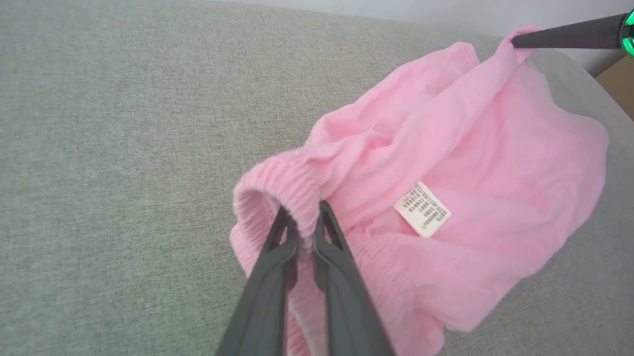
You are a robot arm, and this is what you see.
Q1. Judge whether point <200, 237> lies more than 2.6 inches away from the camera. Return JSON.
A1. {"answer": true}

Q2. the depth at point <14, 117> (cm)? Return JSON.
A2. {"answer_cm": 13.8}

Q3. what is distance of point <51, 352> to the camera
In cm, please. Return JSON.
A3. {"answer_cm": 9.6}

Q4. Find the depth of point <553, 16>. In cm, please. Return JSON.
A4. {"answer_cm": 58.0}

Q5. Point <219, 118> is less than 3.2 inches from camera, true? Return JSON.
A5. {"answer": false}

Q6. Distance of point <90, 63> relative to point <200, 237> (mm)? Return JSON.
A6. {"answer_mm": 140}

